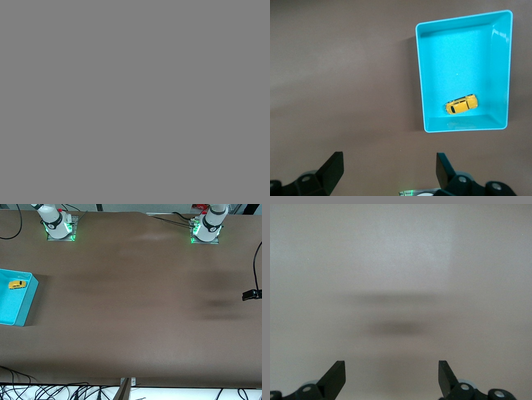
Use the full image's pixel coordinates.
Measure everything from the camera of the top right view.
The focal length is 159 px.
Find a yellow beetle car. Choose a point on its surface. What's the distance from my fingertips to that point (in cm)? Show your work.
Where the fingertips would meet: pixel (391, 156), depth ≈ 16.4 cm
Yellow beetle car: pixel (462, 104), depth ≈ 52.7 cm
Forward = object depth − fingertip depth = 52.7 − 16.4 = 36.3 cm
Right of the fingertips ≈ 21.0 cm
Down from the fingertips ≈ -4.1 cm
Total distance = √(forward² + right² + down²) = √(36.3² + 21.0² + (-4.1)²) = 42.1 cm
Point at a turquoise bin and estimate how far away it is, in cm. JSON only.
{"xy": [423, 81], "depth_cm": 49.5}
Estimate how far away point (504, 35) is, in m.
0.423
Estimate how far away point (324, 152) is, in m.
0.695
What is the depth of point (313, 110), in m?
0.652
